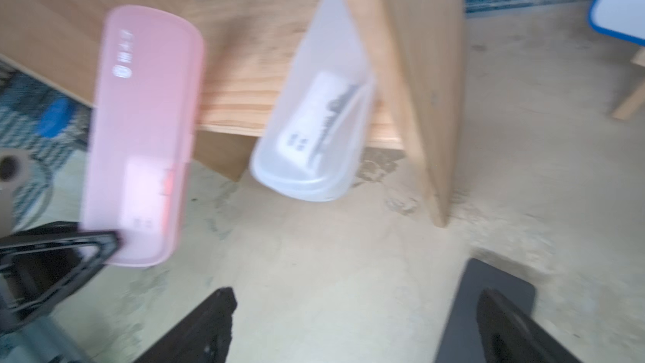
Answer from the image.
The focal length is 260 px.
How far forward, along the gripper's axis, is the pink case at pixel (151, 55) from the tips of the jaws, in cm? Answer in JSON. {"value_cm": 18.3}
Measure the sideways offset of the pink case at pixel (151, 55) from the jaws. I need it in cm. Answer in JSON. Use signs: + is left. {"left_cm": 18.7}
